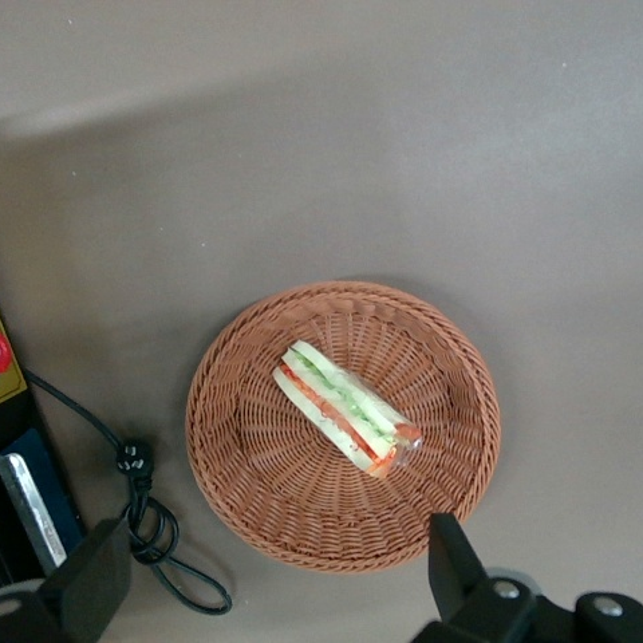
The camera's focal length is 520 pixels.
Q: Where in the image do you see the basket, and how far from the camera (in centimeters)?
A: (255, 481), 53.2 centimetres
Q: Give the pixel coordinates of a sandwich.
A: (344, 423)
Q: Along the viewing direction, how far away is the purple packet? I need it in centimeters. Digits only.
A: Not in this picture.
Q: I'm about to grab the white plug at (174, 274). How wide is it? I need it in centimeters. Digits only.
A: No white plug in view.
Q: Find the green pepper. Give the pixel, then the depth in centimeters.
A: No green pepper in view.
